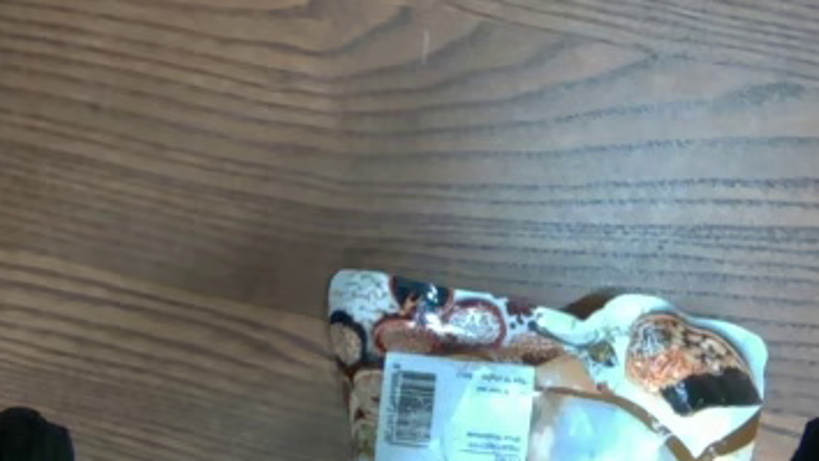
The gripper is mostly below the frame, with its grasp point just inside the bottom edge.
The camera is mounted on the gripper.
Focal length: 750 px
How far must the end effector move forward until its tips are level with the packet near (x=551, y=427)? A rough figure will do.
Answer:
About 12 cm.
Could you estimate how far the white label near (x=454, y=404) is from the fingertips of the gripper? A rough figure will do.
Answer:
About 15 cm from the white label near (x=454, y=404).
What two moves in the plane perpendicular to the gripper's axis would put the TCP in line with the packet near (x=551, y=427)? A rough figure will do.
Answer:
It's 4 cm right and 11 cm down in the gripper's frame.
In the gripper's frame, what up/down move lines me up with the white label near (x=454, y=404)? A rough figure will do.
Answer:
It's 10 cm down in the gripper's frame.
